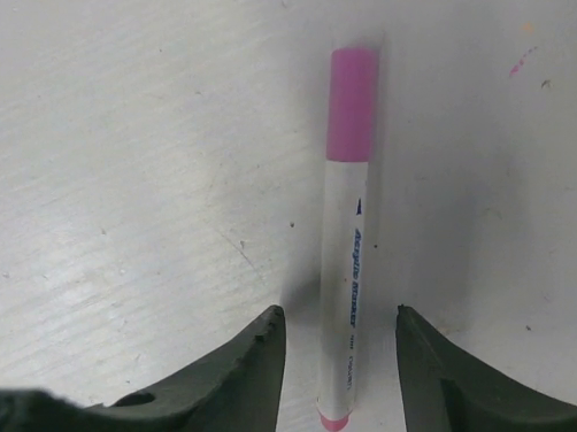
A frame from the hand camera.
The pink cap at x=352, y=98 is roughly 13 mm across.
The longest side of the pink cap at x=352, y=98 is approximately 31 mm.
